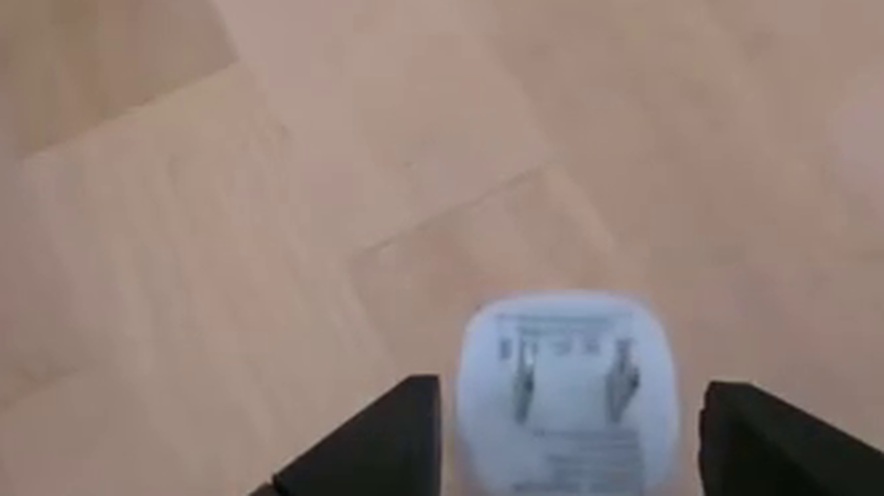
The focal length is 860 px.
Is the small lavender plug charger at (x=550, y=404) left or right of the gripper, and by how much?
0.2 cm to the left

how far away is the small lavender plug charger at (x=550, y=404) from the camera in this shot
About 11.2 cm

